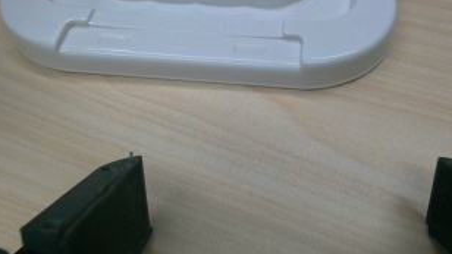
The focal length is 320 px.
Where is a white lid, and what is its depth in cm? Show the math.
Location: (285, 30)
Endpoints: (11, 30), (392, 30)
Size in pixels = 392 - 11 = 381 px
Physical size ≈ 14.8 cm
Depth = focal length · physical size / size in pixels = 320 · 14.8 / 381 = 12.4 cm
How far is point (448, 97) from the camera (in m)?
0.122
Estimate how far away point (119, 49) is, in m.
0.121
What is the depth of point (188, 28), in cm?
13.2
